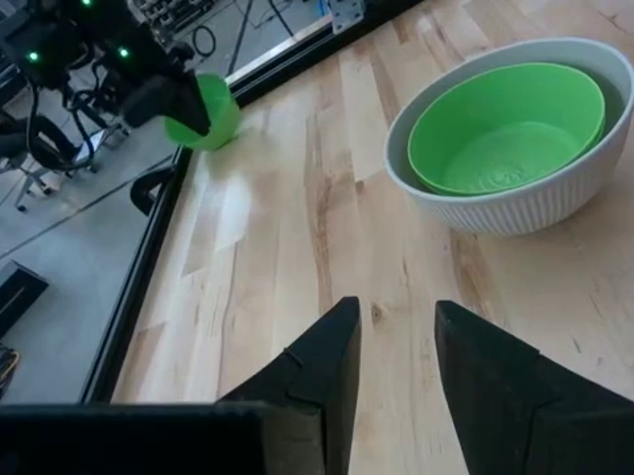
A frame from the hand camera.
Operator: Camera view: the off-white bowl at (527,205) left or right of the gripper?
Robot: Right
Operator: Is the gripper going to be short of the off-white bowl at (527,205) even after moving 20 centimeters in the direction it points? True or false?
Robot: False
